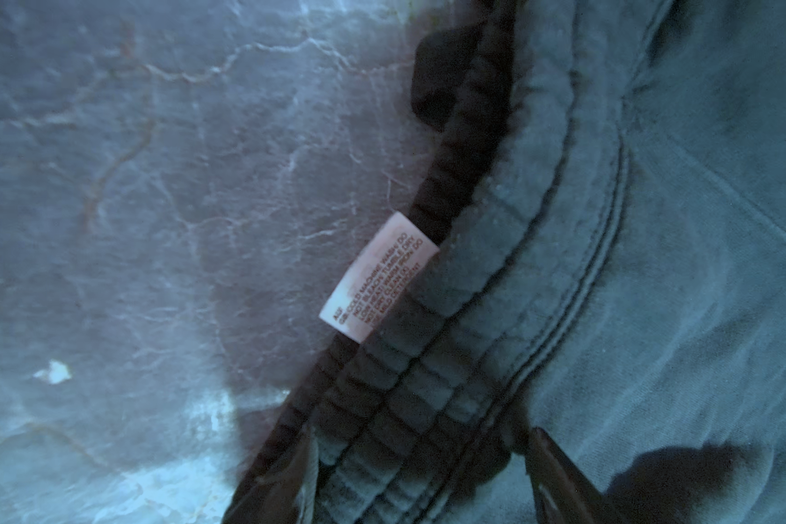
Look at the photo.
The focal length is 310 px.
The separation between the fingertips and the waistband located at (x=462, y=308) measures 0.043 metres.
